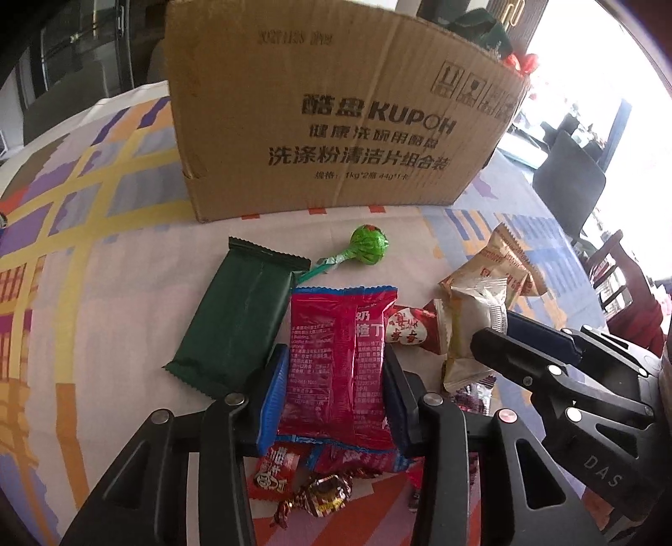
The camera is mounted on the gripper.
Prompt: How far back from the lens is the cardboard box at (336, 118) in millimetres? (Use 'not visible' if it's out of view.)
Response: 118 mm

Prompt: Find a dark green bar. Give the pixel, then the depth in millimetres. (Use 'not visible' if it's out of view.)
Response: (240, 311), 129 mm

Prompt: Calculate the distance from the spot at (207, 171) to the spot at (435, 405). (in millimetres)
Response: 157 mm

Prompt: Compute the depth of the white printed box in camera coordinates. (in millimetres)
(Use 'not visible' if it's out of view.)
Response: not visible

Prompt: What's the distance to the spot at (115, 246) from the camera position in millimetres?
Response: 141 mm

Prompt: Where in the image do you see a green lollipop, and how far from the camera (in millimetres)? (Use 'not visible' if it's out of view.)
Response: (368, 246), 157 mm

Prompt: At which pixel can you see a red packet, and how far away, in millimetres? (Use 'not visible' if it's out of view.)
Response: (336, 361), 106 mm

